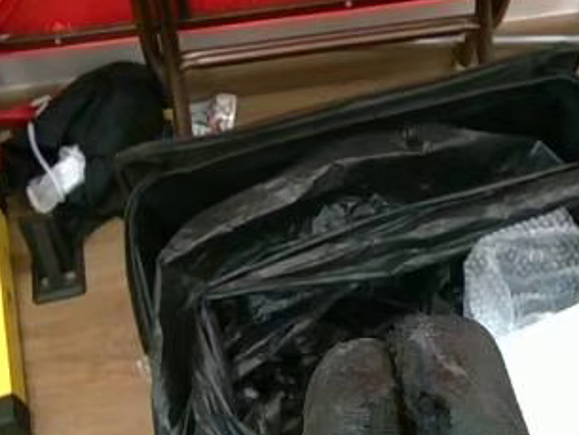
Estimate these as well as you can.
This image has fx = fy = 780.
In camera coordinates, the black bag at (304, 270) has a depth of 65.8 cm.
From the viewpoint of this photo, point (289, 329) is 68.1 cm away.
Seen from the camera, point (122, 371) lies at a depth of 94.2 cm.
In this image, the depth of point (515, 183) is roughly 67.7 cm.
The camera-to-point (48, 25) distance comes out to 95.1 cm.
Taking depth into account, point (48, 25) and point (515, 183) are 59.3 cm apart.
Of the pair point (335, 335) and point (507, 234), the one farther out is point (335, 335).
